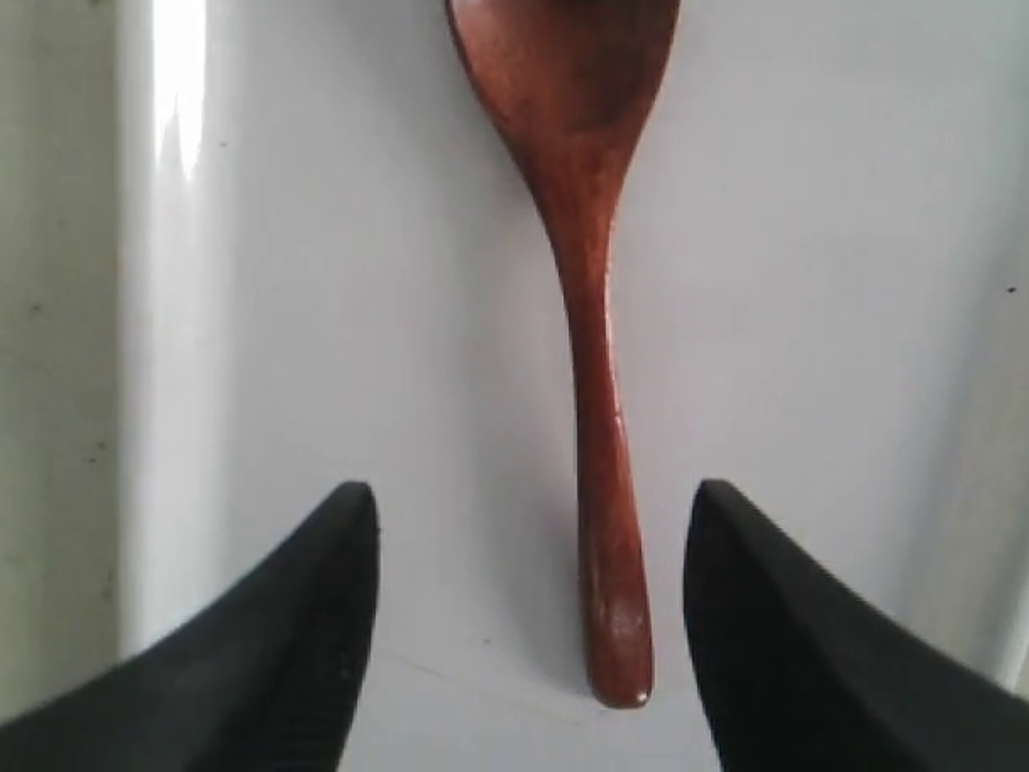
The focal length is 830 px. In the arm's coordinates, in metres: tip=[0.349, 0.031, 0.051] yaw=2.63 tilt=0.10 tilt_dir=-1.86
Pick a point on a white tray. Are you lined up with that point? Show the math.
White tray: pixel (344, 302)
Where the gripper would land: (539, 410)
Error right in the picture ≈ -0.041 m
Error up in the picture ≈ 0.023 m
Picture right, in the arm's axes = (cos(yaw), sin(yaw)) = (cos(2.63), sin(2.63)) = (-0.872, 0.490)
Picture up, in the arm's axes = (-sin(yaw), cos(yaw)) = (-0.490, -0.872)
Move = error right * picture right + error up * picture up = -0.041 * (-0.872, 0.490) + 0.023 * (-0.490, -0.872) = (0.024, -0.040) m
Goal = tip + move = (0.349, 0.031) + (0.024, -0.040) = (0.373, -0.009) m
Length of the move = sqrt(0.024^2 + (-0.040)^2) = 0.047 m
Lined up (within 0.02 m)? 0.047 >= 0.02, so no
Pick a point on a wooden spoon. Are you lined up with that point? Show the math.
Wooden spoon: pixel (562, 39)
Where the gripper would land: (539, 410)
Error right in the picture ≈ 0.002 m
Error up in the picture ≈ 0.074 m
Picture right, in the arm's axes = (cos(yaw), sin(yaw)) = (cos(2.63), sin(2.63)) = (-0.872, 0.490)
Picture up, in the arm's axes = (-sin(yaw), cos(yaw)) = (-0.490, -0.872)
Move = error right * picture right + error up * picture up = 0.002 * (-0.872, 0.490) + 0.074 * (-0.490, -0.872) = (-0.038, -0.064) m
Goal = tip + move = (0.349, 0.031) + (-0.038, -0.064) = (0.311, -0.033) m
Length of the move = sqrt((-0.038)^2 + (-0.064)^2) = 0.074 m
Lined up (within 0.02 m)? 0.074 >= 0.02, so no
